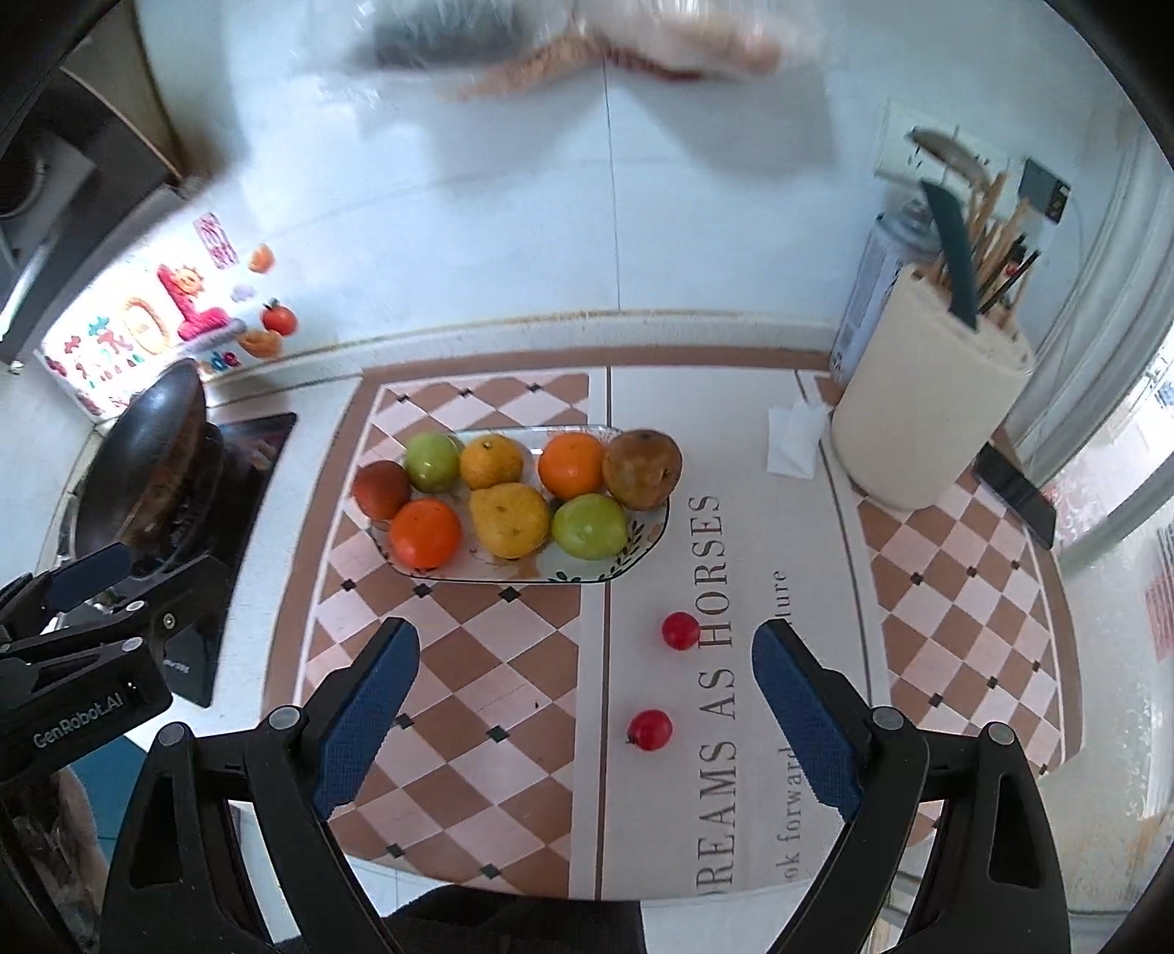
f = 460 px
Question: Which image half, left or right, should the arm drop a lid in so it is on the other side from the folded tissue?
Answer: left

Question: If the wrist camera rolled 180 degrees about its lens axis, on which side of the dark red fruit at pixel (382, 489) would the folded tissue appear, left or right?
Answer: left

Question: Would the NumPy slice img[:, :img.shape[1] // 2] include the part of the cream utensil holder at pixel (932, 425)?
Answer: no

